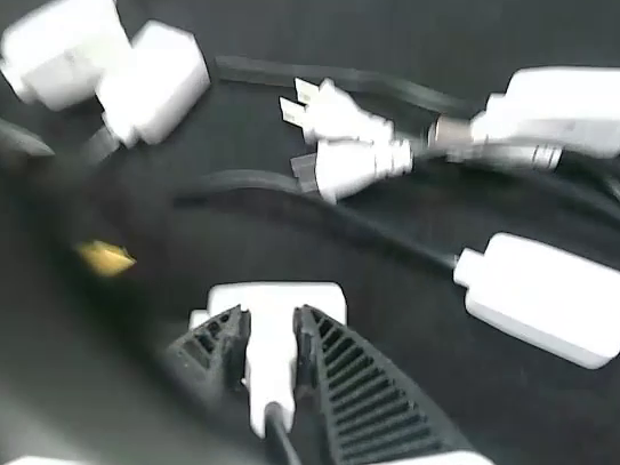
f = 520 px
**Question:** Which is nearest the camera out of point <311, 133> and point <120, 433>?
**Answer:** point <120, 433>

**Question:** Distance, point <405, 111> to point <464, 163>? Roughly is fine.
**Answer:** roughly 34 millimeters

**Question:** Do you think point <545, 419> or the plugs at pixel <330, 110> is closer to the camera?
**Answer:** point <545, 419>

